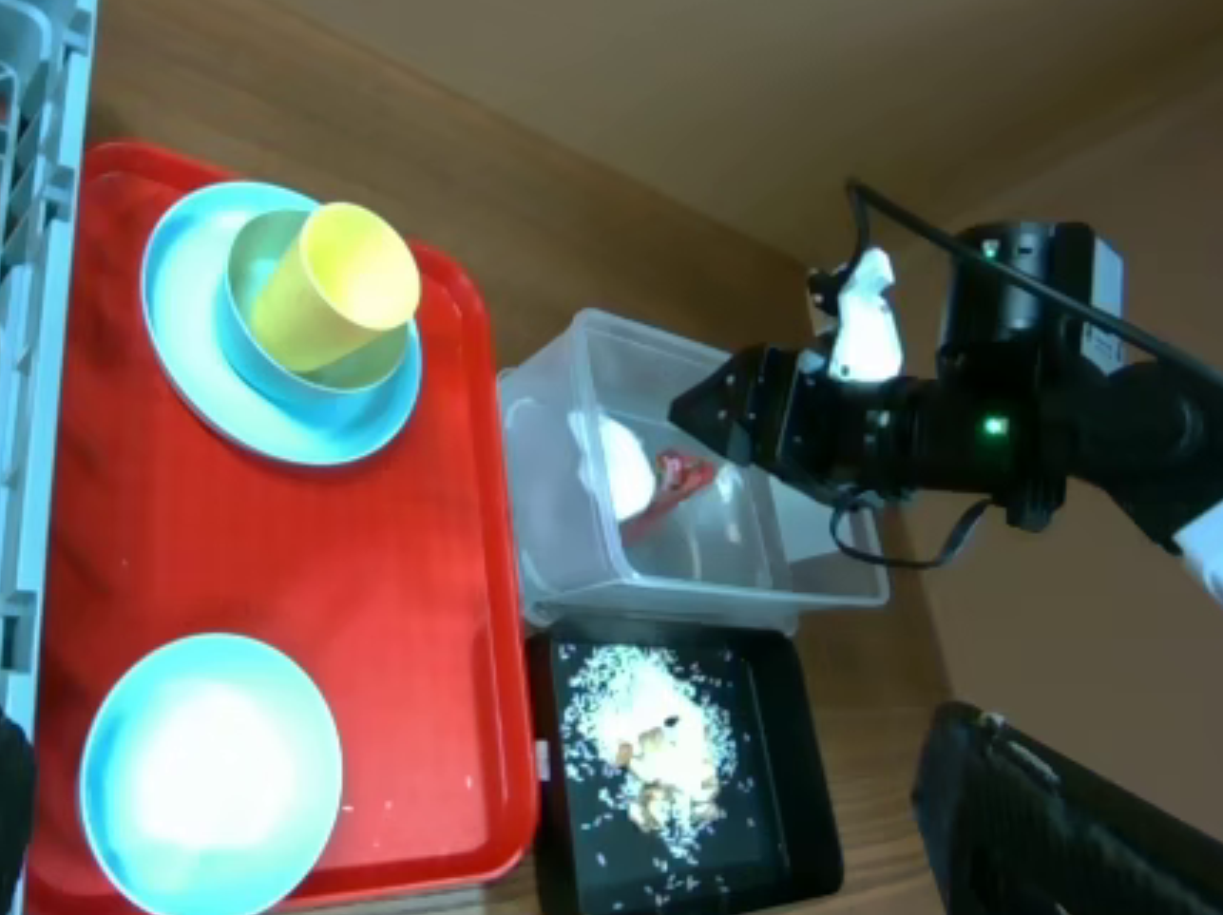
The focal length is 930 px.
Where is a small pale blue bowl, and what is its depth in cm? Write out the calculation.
Position in the image: (209, 762)
Opposite edges: (81, 779), (340, 779)
Size in the image = 340 - 81 = 259 px
Real size ≈ 11.2 cm
Distance from the camera = focal length × real size / size in the image = 930 × 11.2 / 259 = 40.2 cm
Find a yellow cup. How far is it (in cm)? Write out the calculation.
Position in the image: (343, 292)
Opposite edges: (251, 324), (402, 244)
Size in the image = √((402 - 251)² + (324 - 244)²) = 171 px
Real size ≈ 9.4 cm
Distance from the camera = focal length × real size / size in the image = 930 × 9.4 / 171 = 51.1 cm
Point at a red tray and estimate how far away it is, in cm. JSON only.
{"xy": [369, 580], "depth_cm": 53.4}
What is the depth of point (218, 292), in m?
0.51
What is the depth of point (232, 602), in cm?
47.6
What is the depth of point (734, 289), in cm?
93.4
